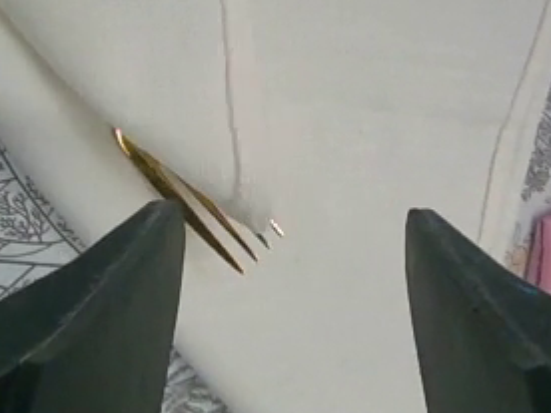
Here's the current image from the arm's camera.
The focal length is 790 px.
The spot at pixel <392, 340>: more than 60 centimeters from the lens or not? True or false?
false

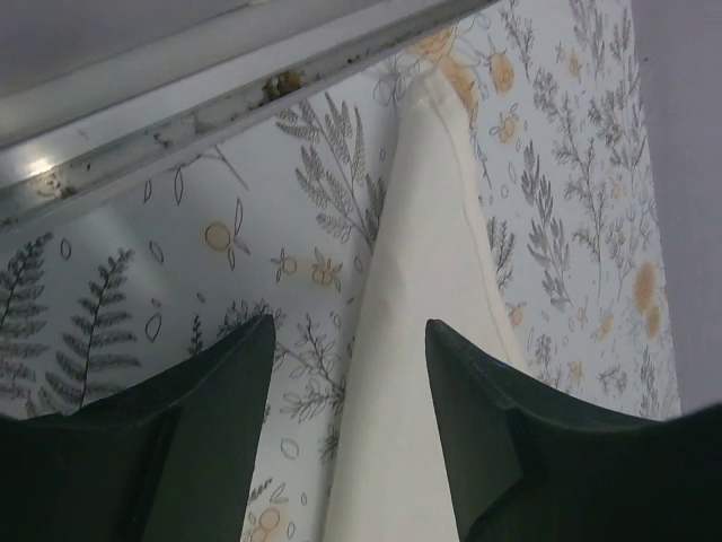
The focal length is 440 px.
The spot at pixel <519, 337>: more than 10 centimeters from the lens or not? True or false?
true

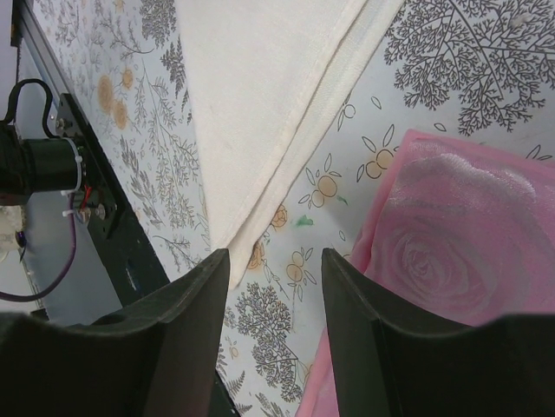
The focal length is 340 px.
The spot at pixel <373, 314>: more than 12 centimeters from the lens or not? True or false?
false

